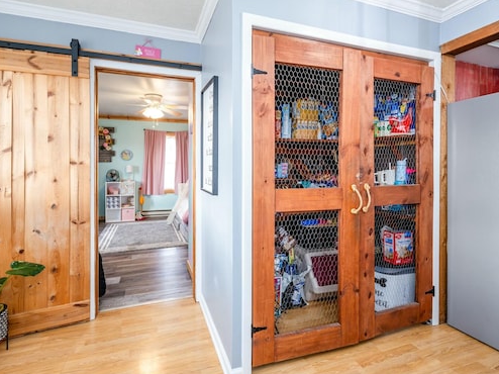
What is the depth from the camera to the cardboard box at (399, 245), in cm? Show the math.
Opposite edges: (396, 230), (396, 265)
Actual size across the line of sight ≈ 27.1 cm
Apparent size = 265 − 230 = 35 px
Focal length ≈ 260 px
Distance = focal length × actual size / apparent size = 260 × 27.1 / 35 = 201.3 cm
